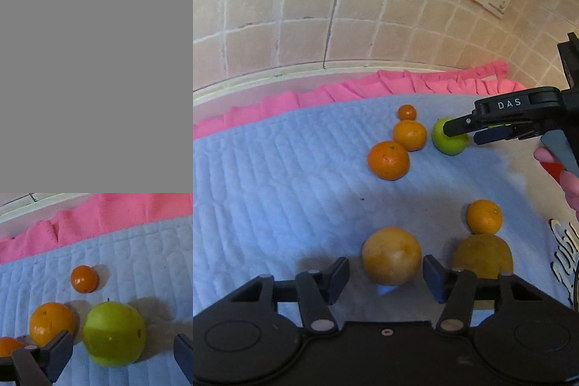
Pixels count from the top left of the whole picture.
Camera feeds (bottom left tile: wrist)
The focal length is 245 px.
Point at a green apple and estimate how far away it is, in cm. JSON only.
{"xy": [113, 334], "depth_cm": 16.2}
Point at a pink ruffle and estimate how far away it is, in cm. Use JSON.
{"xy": [155, 201], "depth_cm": 25.4}
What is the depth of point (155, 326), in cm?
19.2
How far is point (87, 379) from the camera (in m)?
0.181
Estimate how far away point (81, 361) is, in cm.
19.1
